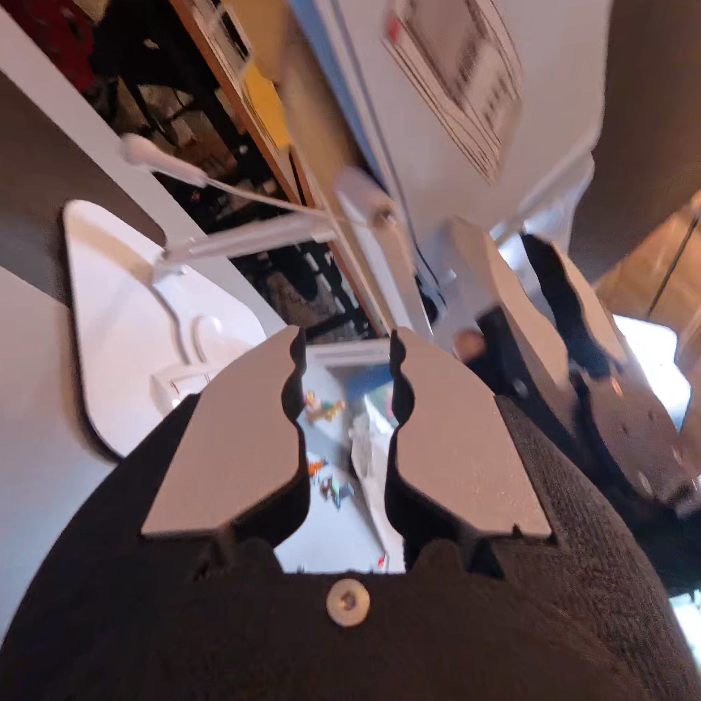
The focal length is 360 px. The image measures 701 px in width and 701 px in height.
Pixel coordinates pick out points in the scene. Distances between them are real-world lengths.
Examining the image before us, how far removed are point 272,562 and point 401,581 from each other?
0.067 feet

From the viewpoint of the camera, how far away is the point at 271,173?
148.0 cm

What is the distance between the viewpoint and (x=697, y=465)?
4.054 m

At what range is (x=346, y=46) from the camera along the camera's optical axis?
0.108 metres

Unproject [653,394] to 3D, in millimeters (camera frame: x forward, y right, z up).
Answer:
(177, 149, -22)

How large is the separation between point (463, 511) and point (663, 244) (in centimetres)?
461.6

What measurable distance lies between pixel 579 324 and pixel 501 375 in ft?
0.229

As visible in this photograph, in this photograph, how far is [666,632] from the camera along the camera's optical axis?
0.050 metres

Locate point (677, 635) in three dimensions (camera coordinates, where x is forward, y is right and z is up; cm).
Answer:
(5.0, 4.6, -4.0)

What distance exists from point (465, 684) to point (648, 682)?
25 millimetres

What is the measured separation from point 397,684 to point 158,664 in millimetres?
29

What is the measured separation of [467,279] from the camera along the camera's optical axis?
169 millimetres

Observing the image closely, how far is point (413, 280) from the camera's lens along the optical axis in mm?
180

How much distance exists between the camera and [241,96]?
48.01 inches

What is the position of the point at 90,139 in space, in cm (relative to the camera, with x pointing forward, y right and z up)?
(26.1, -18.6, 15.1)

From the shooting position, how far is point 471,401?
0.092 meters

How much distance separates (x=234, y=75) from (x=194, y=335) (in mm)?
1345

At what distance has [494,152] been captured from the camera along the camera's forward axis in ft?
0.543
